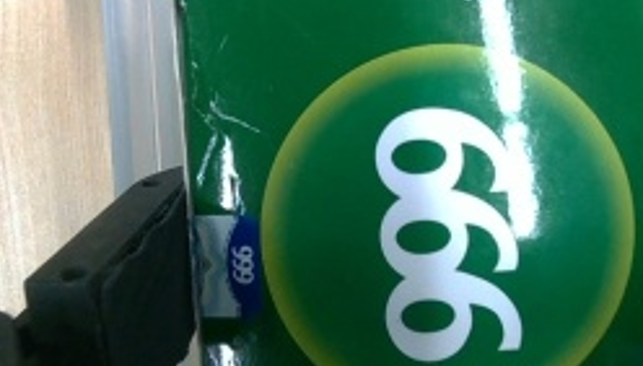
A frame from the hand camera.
[request] Which one's nearer, the spot at pixel 102,138 or the spot at pixel 283,133?
[reply] the spot at pixel 283,133
[request] What's the camera depth reading for the spot at pixel 413,310?
[reply] 79 mm
[request] How far is the spot at pixel 283,133 away from the spot at pixel 340,286?
[reply] 23 mm
[request] What distance is the spot at pixel 576,343 from the camera at?
[reply] 78 mm
[request] Where along the depth axis is the spot at pixel 613,240, counting from the camera?
[reply] 76 mm
[request] How far is the spot at pixel 340,286 from where the picture was taken?
[reply] 80 mm
[request] Please compute the straight-line distance between the spot at pixel 413,310 and the spot at pixel 576,343.
[reply] 24 mm
[request] what depth is the spot at pixel 351,190 at
[reply] 78 mm
